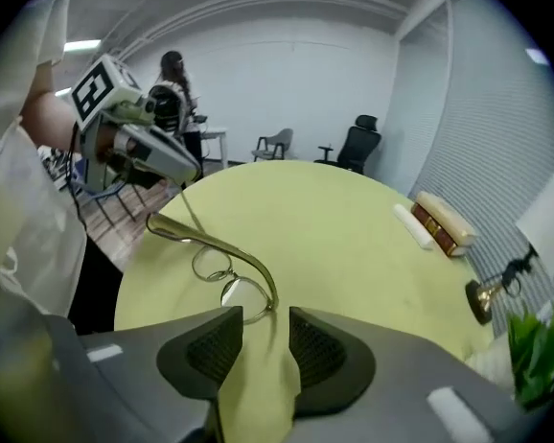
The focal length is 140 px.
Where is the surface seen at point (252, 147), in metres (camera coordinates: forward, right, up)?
(2.379, -0.412, 1.306)

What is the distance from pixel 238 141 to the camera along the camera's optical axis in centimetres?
238.8

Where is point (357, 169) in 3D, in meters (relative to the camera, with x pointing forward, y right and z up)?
(1.635, 0.996, 0.651)

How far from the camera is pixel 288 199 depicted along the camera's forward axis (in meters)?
0.355

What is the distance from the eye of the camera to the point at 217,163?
108.87 inches

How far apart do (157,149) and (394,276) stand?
15.29 inches

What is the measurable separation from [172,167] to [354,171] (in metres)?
1.972

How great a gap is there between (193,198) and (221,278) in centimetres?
23.0

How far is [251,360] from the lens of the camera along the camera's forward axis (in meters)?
0.106

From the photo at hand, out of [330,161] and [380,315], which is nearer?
[380,315]

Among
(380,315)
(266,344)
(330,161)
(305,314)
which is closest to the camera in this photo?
(305,314)

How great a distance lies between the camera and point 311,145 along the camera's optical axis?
208.5 centimetres

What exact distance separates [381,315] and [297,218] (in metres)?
0.226

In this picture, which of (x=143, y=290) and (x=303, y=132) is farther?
(x=303, y=132)

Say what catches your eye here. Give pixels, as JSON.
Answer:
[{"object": "glasses", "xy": [220, 270]}]

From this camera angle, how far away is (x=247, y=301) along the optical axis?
0.155 m

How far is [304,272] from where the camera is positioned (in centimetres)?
19.8

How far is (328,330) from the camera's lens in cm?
6.6
